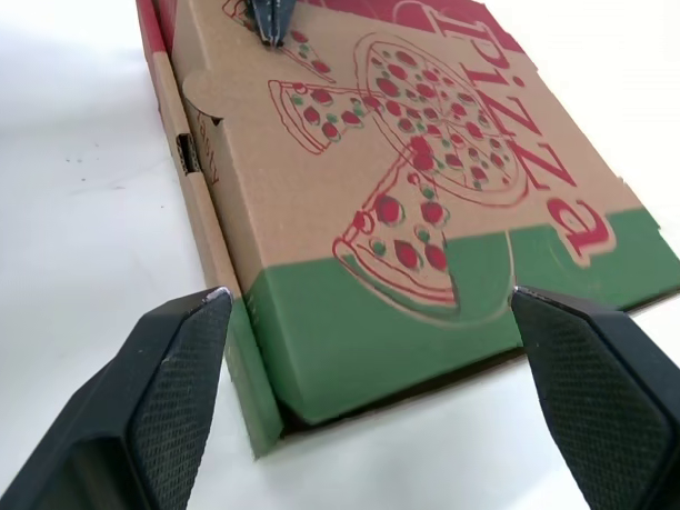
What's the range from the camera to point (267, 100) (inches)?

Estimated at 6.1 in.

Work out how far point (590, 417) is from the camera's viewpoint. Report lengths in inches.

The depth is 2.9 in.

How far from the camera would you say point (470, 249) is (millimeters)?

Looks like 163 mm.

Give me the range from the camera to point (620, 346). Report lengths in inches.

Around 2.7 in.

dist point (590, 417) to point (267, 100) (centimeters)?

It's about 13.5 cm.

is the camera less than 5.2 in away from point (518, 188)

nope

